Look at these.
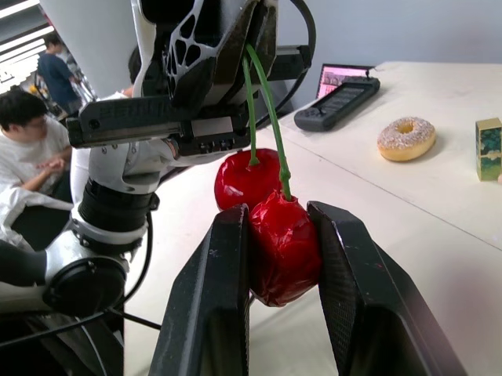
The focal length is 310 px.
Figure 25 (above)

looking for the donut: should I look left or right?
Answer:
Right.
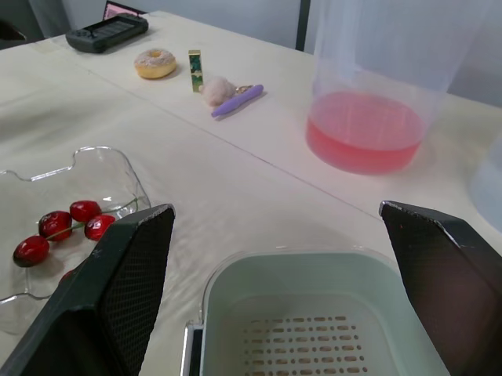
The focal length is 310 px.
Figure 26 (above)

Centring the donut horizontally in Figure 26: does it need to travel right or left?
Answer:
Right.
